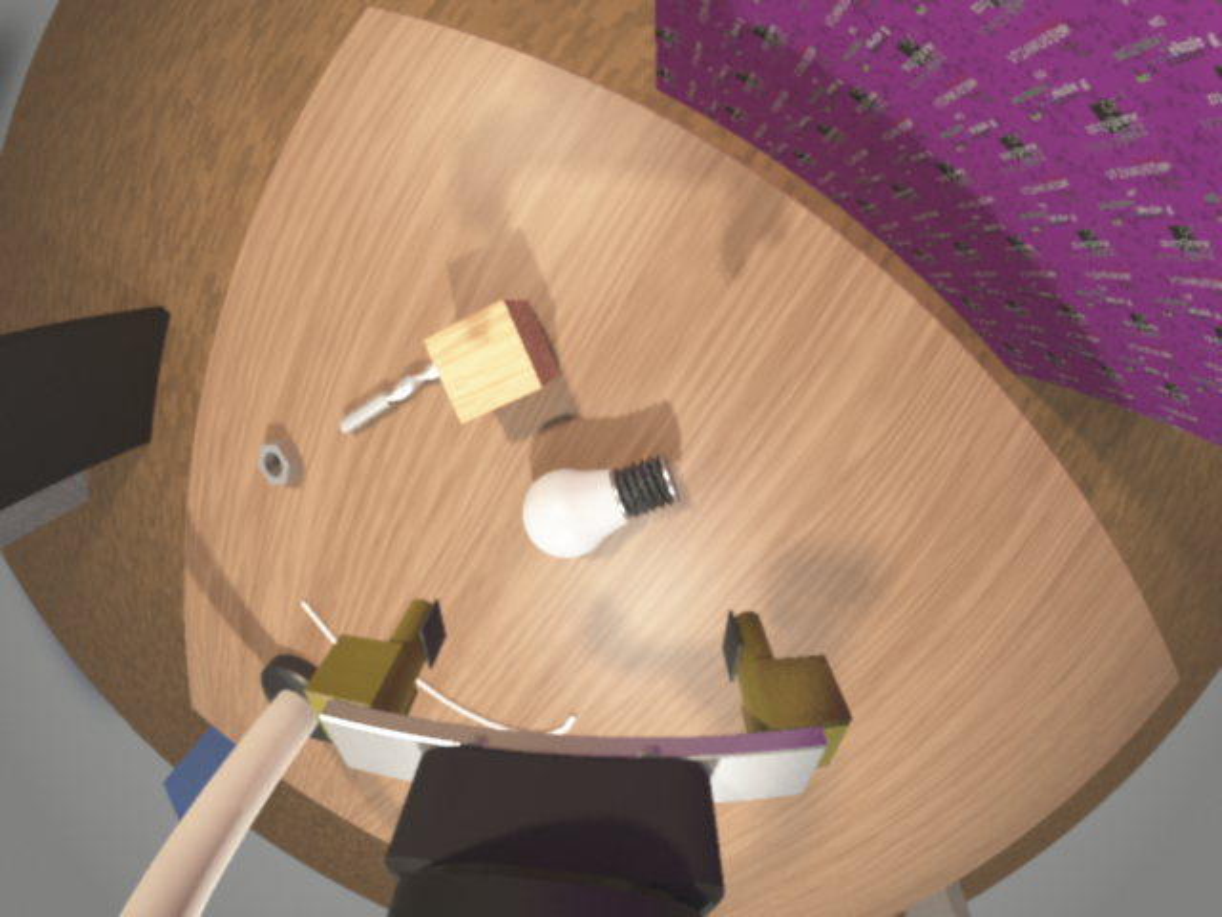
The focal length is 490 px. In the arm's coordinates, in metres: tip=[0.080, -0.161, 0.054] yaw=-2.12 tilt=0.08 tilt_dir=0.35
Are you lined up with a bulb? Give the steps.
Bulb: pixel (594, 503)
Going straight down, the gripper lands at: (609, 504)
Error right in the image ≈ -0.006 m
Error up in the image ≈ 0.001 m
Image right, in the arm's axes = (cos(yaw), sin(yaw)) = (cos(-2.12), sin(-2.12)) = (-0.522, -0.853)
Image up, in the arm's axes = (-sin(yaw), cos(yaw)) = (0.853, -0.522)
Move = error right × image right + error up × image up = -0.006 × (-0.522, -0.853) + 0.001 × (0.853, -0.522) = (0.004, 0.005) m
Goal = tip + move = (0.080, -0.161) + (0.004, 0.005) = (0.084, -0.156) m
Distance to move = √(0.004² + 0.005²) = 0.006 m
Lined up (within 0.02 m)? 0.006 < 0.02, so yes
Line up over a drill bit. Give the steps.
Drill bit: pixel (386, 400)
Going straight down, the gripper lands at: (609, 504)
Error right in the image ≈ -0.121 m
Error up in the image ≈ 0.040 m
Image right, in the arm's axes = (cos(yaw), sin(yaw)) = (cos(-2.12), sin(-2.12)) = (-0.522, -0.853)
Image up, in the arm's axes = (-sin(yaw), cos(yaw)) = (0.853, -0.522)
Move = error right × image right + error up × image up = -0.121 × (-0.522, -0.853) + 0.040 × (0.853, -0.522) = (0.097, 0.082) m
Goal = tip + move = (0.080, -0.161) + (0.097, 0.082) = (0.177, -0.079) m
Distance to move = √(0.097² + 0.082²) = 0.127 m
Already lined up (within 0.02 m)? 0.127 ≥ 0.02, so no
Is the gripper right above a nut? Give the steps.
Nut: pixel (272, 463)
Going straight down, the gripper lands at: (609, 504)
Error right in the image ≈ -0.220 m
Error up in the image ≈ -0.001 m
Image right, in the arm's axes = (cos(yaw), sin(yaw)) = (cos(-2.12), sin(-2.12)) = (-0.522, -0.853)
Image up, in the arm's axes = (-sin(yaw), cos(yaw)) = (0.853, -0.522)
Move = error right × image right + error up × image up = -0.220 × (-0.522, -0.853) + (-0.001) × (0.853, -0.522) = (0.114, 0.188) m
Goal = tip + move = (0.080, -0.161) + (0.114, 0.188) = (0.194, 0.027) m
Distance to move = √(0.114² + 0.188²) = 0.220 m
Lined up (within 0.02 m)? 0.220 ≥ 0.02, so no
